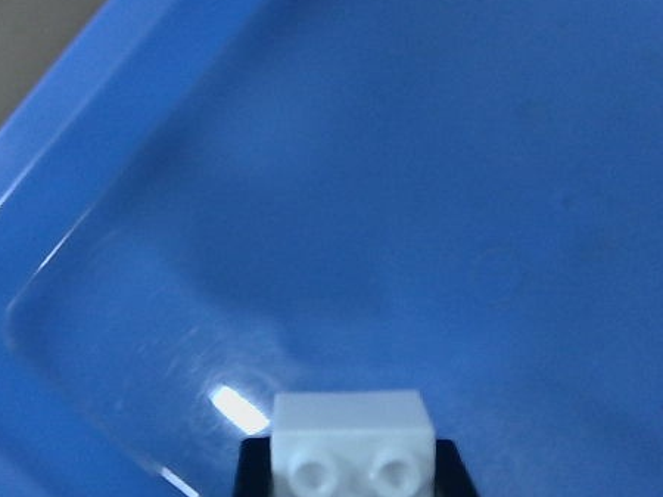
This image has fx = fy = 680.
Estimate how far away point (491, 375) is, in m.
0.211
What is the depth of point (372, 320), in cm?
21.1
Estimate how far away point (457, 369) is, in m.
0.212
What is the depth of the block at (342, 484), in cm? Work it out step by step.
Actual size ≈ 3.2 cm
Opposite edges: (273, 484), (432, 484)
Size in the image = 432 - 273 = 159 px
Distance from the camera = focal length × actual size / size in the image = 680 × 3.2 / 159 = 13.7 cm
